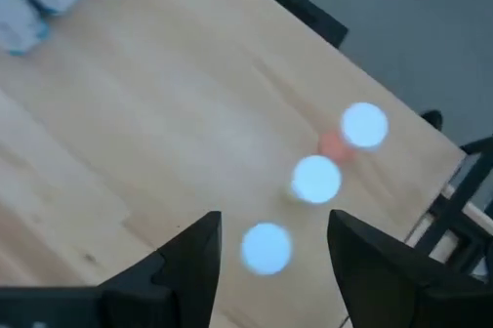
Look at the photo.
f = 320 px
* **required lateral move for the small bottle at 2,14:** left
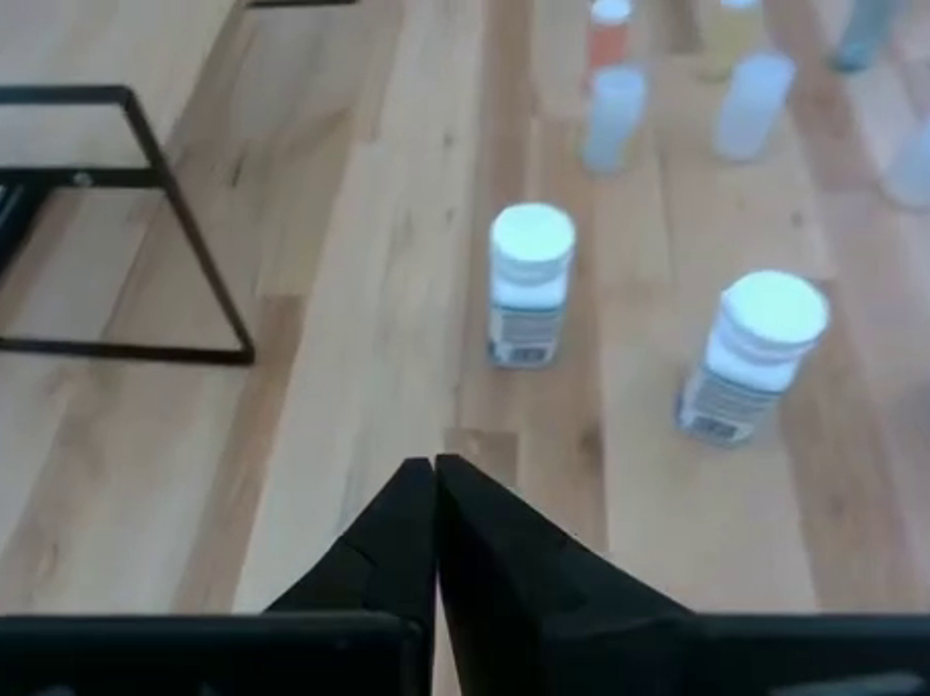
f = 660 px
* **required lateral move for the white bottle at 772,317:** right
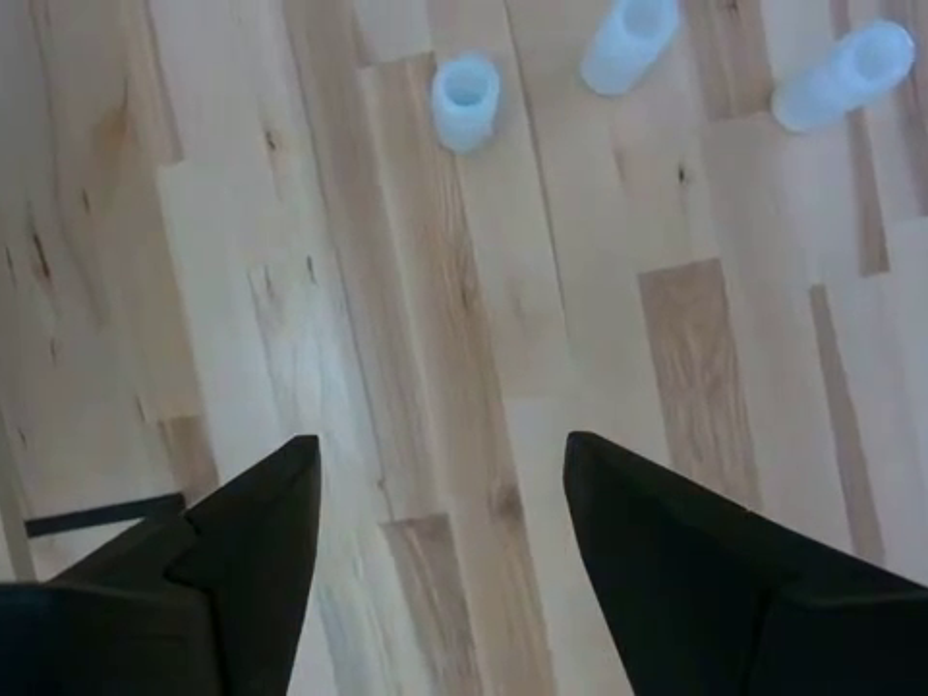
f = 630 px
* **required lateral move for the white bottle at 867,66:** right
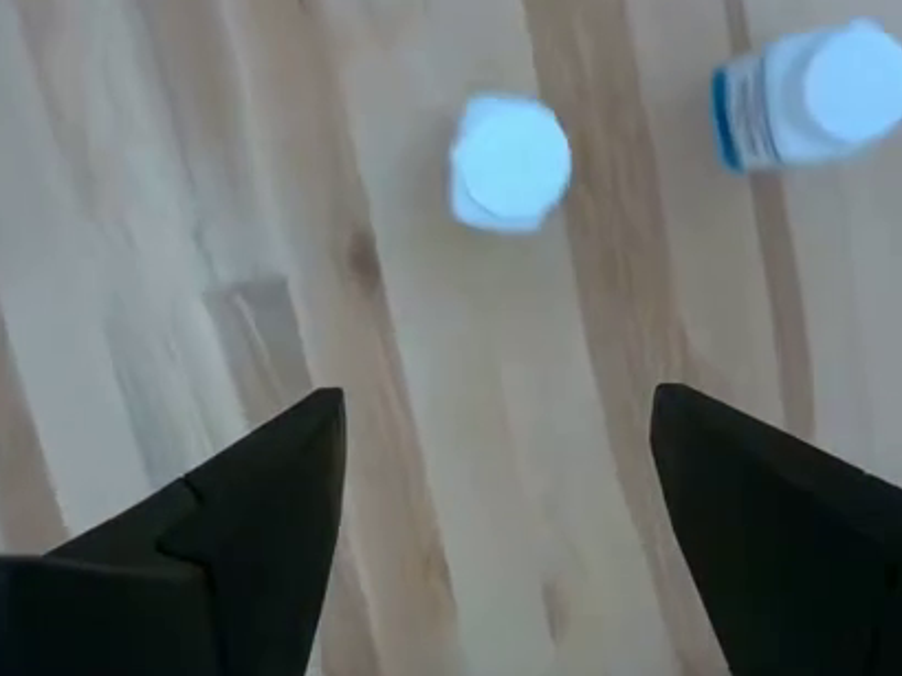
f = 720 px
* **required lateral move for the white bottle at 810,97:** right
